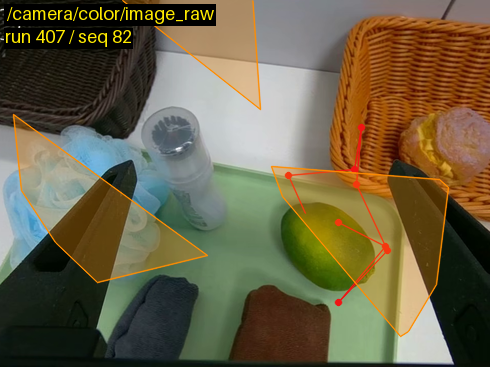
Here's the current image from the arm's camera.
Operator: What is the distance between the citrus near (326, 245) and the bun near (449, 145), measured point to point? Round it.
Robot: 14 centimetres
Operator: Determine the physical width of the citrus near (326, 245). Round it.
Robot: 9 centimetres
